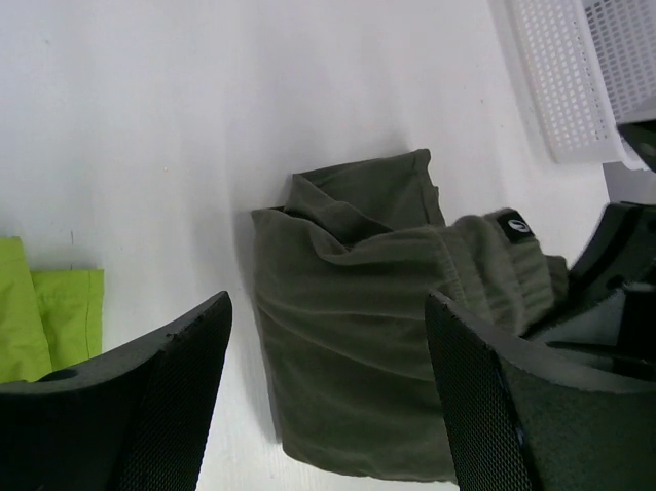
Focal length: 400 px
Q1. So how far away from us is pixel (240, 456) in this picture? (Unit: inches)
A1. 13 in

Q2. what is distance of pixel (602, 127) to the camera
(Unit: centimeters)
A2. 54 cm

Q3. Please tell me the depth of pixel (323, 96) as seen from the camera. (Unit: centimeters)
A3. 42 cm

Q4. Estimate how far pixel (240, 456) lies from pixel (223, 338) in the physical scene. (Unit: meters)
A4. 0.24 m

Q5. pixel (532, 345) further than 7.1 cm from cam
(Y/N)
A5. Y

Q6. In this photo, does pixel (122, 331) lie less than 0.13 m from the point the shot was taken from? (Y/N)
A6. N

